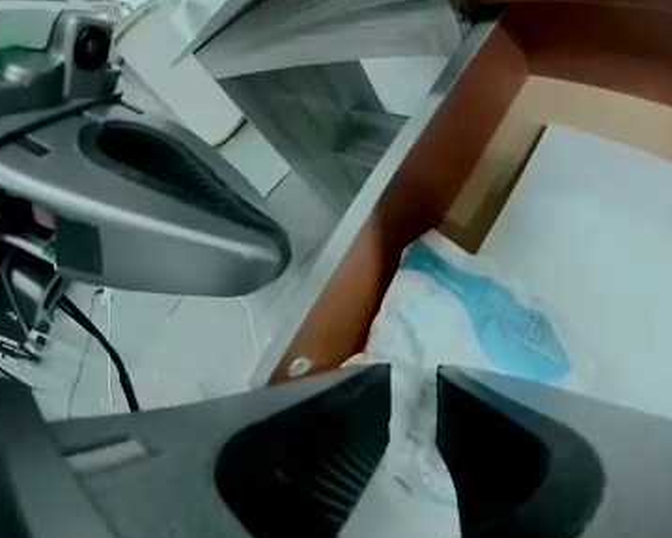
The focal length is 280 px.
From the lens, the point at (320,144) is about 0.77 meters away.
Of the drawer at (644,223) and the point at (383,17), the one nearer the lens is the drawer at (644,223).
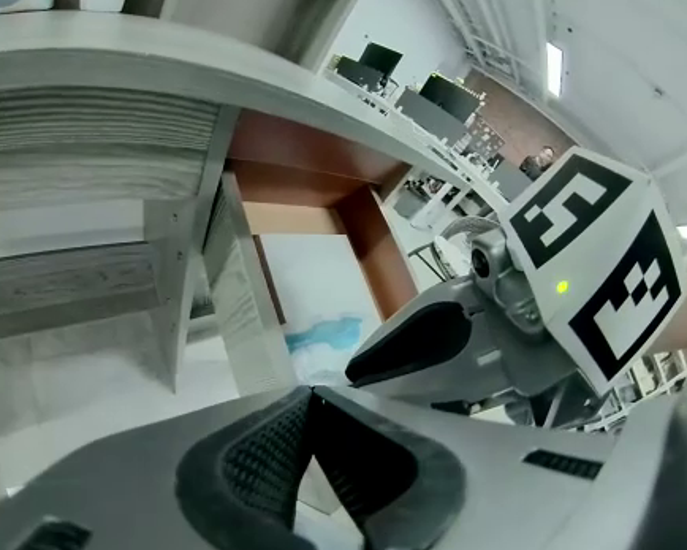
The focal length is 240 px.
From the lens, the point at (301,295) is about 0.20 meters away.
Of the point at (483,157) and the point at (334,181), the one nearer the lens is the point at (334,181).
